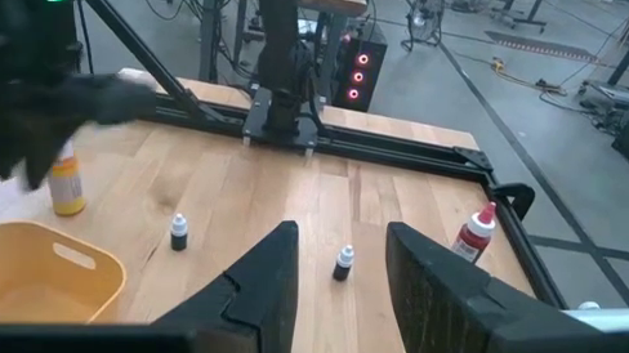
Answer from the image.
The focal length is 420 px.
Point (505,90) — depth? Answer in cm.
Looks like 419.1 cm.
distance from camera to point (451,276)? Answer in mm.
Approximately 75 mm.
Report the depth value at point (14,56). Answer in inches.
It's roughly 9.3 in from the lens.
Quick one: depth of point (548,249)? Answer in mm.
Point (548,249) sits about 2239 mm away.
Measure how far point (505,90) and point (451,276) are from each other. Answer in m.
About 4.598 m apart.
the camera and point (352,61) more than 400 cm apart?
No
